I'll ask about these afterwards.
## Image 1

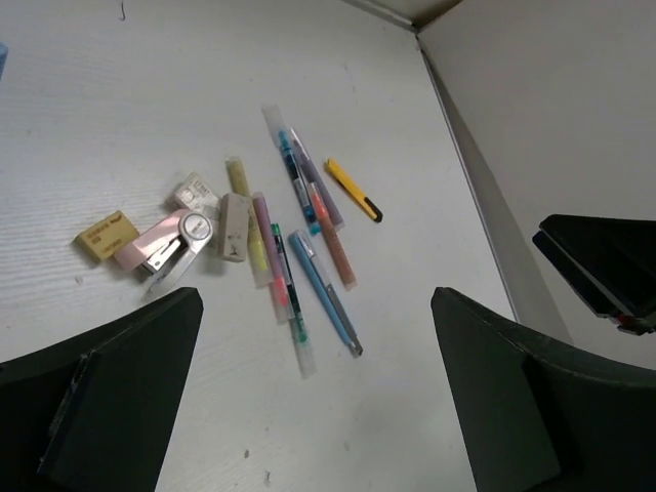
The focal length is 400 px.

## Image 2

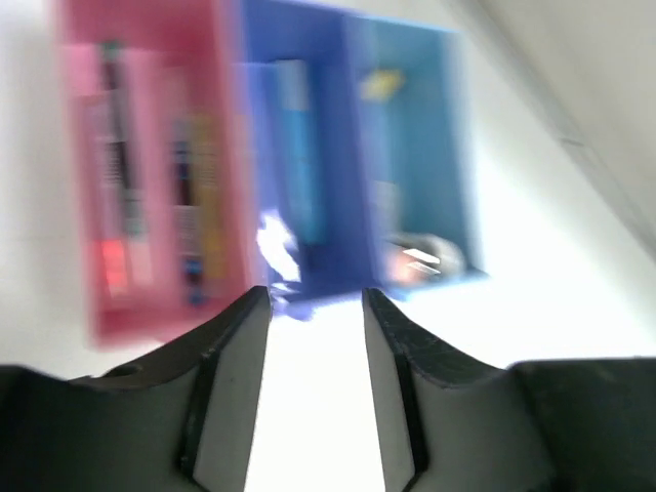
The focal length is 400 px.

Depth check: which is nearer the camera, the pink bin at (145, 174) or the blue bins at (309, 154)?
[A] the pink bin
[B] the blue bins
A
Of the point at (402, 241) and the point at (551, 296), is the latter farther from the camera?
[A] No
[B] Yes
B
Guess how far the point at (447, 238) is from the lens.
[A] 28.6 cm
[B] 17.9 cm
A
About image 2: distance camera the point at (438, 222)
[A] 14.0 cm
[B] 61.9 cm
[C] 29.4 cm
C
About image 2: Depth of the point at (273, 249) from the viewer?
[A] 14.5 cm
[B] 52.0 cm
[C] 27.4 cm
C
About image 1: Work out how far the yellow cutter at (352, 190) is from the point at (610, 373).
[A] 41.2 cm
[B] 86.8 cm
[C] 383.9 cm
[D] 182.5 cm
A
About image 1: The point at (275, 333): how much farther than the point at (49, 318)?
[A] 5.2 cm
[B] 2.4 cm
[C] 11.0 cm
C
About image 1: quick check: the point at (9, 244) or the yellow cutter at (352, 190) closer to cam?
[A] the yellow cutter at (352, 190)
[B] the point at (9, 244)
B
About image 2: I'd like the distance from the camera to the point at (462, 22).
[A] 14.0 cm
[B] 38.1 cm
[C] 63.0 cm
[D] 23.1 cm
B
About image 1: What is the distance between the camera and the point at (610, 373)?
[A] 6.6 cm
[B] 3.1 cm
A
